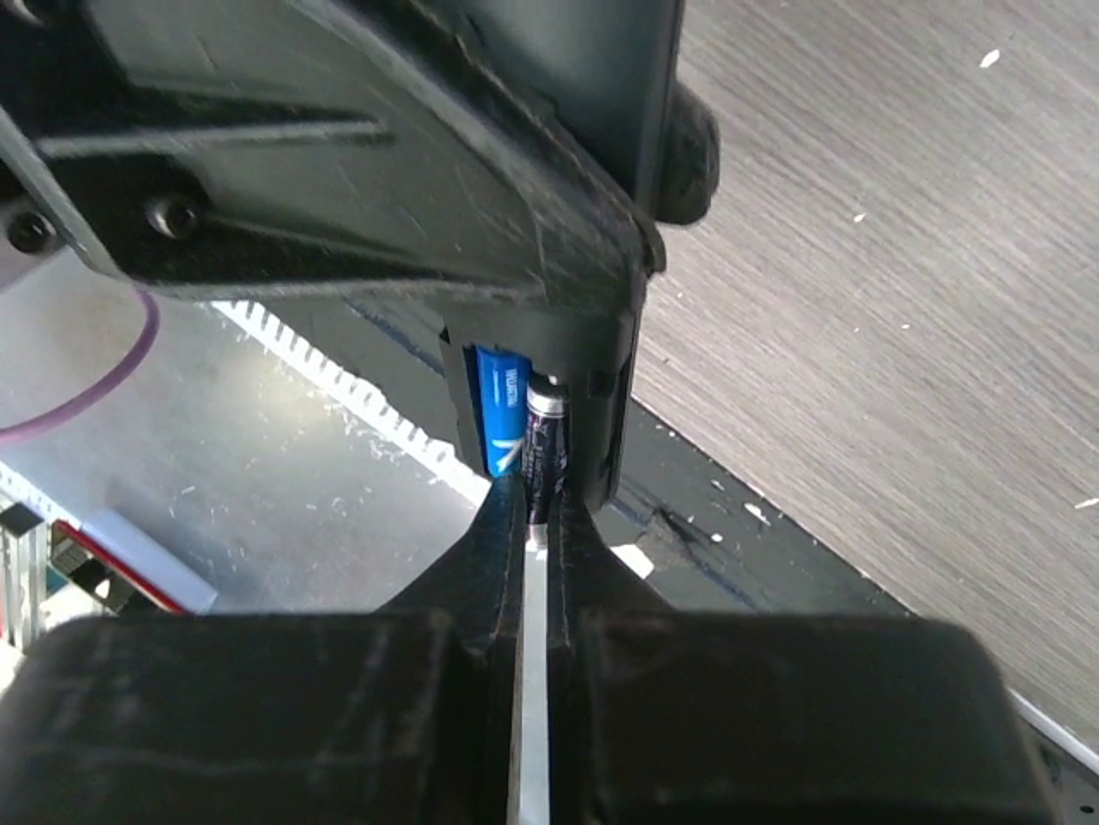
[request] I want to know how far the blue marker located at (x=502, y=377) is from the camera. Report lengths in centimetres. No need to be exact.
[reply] 12
